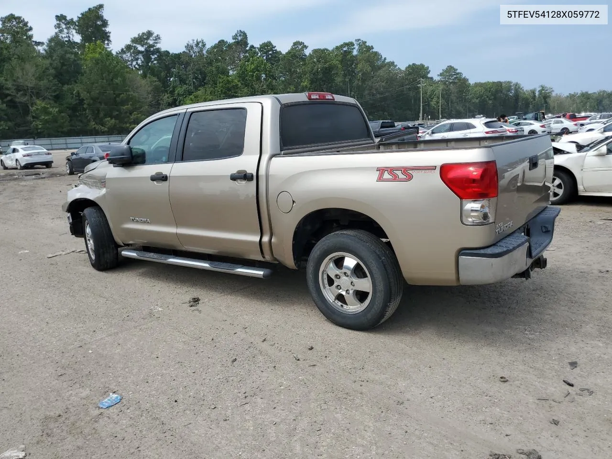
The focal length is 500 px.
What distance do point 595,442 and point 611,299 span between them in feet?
7.97

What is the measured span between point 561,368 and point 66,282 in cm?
535

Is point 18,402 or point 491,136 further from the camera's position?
point 491,136

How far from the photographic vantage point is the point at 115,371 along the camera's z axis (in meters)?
3.74

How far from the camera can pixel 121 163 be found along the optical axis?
5.61m

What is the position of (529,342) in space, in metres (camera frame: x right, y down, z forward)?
(1.72, 0.87, 3.86)

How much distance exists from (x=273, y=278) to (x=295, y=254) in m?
1.38

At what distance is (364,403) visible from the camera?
10.3ft

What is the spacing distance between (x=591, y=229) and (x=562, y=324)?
162 inches

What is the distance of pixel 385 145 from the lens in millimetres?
5691

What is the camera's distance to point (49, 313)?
503 cm

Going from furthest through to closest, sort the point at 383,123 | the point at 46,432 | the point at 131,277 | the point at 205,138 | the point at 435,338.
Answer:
the point at 383,123, the point at 131,277, the point at 205,138, the point at 435,338, the point at 46,432

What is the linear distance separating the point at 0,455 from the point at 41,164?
95.6ft

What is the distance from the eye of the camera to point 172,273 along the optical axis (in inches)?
246

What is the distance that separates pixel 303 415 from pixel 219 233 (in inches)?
90.2

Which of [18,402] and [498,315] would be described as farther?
[498,315]

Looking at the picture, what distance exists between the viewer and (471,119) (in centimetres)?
2358

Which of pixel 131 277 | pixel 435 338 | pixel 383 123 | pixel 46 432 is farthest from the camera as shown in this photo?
pixel 383 123

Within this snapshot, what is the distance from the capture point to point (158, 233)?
18.0 feet

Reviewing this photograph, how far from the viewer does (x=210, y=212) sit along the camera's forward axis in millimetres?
4879

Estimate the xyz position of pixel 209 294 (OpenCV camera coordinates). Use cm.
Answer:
(-103, 69, 538)

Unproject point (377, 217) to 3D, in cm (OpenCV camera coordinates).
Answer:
(54, -9, 381)

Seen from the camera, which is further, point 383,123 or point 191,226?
point 383,123
